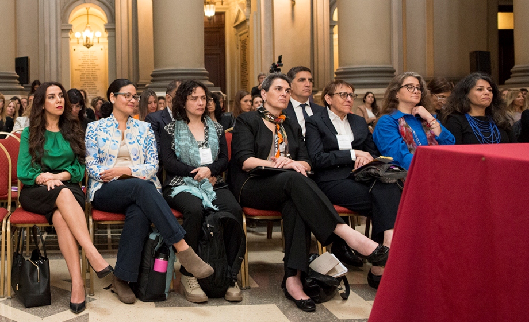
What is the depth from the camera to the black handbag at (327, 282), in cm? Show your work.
Edge pixels: (327, 251), (326, 301)
Real span parallel to the image plane ≈ 31.3 cm
Span in pixels = √((327 − 326)² + (301 − 251)²) = 50 px
Focal length ≈ 600 px
Distance from the camera = focal length × real span / span in pixels = 600 × 31.3 / 50 = 375.6 cm
